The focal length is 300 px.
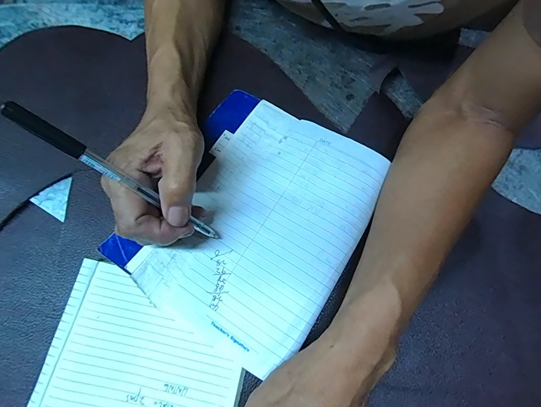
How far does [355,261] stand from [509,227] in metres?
0.153

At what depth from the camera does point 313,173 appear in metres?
0.269

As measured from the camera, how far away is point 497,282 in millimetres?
262

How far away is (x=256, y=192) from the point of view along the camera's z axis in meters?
0.274

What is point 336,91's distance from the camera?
1.096ft

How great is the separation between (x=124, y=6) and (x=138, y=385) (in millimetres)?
406

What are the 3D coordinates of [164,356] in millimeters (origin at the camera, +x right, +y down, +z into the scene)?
(-83, 120, 234)

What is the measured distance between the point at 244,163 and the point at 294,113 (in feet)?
0.274

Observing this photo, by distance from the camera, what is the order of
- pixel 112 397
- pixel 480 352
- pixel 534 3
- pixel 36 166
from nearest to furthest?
pixel 534 3 → pixel 112 397 → pixel 480 352 → pixel 36 166

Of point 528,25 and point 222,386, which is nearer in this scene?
point 528,25

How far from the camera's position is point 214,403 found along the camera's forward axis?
0.221m

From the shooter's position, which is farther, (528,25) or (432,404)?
(432,404)

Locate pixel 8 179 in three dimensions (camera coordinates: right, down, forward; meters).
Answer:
(-0.244, -0.022, 0.277)

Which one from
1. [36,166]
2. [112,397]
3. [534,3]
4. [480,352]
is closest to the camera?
[534,3]

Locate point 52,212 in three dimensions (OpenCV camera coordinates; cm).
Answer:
(-20.3, 0.8, 27.8)

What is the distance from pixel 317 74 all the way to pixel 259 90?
71 millimetres

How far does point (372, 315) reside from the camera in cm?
20.1

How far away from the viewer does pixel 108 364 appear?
22.8 centimetres

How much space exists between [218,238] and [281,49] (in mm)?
239

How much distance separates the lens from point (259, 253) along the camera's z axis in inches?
9.86

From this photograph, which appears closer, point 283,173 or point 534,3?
point 534,3

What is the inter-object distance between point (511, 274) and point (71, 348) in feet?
1.219

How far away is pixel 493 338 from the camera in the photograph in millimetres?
250
